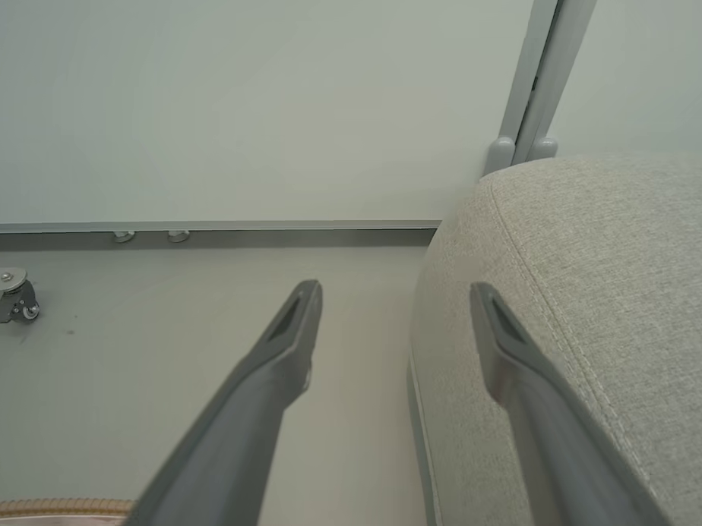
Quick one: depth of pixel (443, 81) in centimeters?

about 49.4 cm

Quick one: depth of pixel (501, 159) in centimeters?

about 55.8 cm

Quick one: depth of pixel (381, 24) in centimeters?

about 44.9 cm

